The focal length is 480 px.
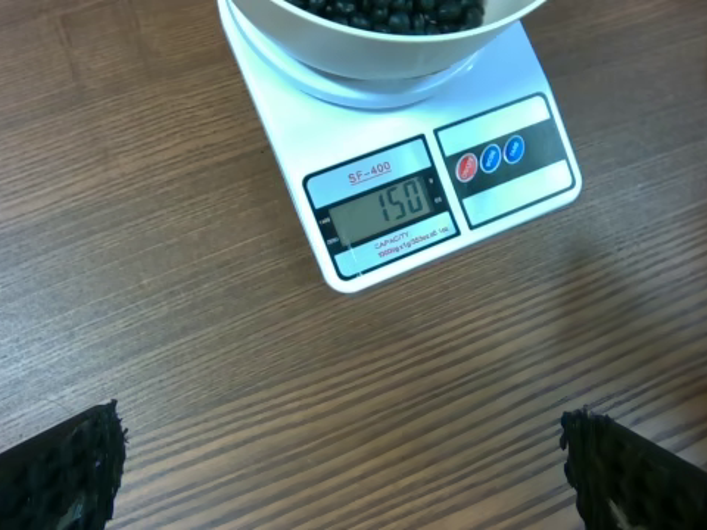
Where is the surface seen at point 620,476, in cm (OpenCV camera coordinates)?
(4.6, 3.6, 8.1)

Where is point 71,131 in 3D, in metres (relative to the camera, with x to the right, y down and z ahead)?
(-0.144, -0.068, 0.243)

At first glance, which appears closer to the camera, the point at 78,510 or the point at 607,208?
the point at 78,510

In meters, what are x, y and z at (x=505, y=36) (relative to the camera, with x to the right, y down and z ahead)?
(0.082, -0.123, 0.255)

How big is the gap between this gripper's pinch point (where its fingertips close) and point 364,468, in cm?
16.4

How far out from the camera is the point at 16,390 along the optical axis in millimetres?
226

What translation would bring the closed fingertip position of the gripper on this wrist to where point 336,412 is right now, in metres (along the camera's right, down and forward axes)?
(-0.008, 0.042, 0.149)

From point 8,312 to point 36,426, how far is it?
56mm

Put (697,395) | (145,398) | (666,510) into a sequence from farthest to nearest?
(697,395)
(145,398)
(666,510)

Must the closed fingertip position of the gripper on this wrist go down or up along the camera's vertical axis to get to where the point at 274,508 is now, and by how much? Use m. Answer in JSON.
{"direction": "down", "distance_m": 0.087}

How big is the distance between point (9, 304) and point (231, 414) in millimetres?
120

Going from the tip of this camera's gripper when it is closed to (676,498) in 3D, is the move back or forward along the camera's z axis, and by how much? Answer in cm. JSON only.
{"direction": "back", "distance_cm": 2.7}

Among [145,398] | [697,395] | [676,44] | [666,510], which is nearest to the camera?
[666,510]

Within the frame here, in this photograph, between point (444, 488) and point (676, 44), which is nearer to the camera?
point (444, 488)

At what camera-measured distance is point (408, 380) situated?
25.1 centimetres

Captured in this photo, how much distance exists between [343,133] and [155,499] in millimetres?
201

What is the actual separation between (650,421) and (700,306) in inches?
2.95

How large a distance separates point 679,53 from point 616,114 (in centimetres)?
6.3

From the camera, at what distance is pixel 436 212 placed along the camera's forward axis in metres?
0.245

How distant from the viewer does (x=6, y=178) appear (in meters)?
0.236

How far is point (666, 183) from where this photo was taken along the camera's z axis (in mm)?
285

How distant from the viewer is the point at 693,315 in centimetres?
27.7

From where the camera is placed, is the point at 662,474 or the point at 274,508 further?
the point at 274,508

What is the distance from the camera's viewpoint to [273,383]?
242 millimetres

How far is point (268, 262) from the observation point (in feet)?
0.815

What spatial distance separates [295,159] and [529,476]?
0.206 m

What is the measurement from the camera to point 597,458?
8.8cm
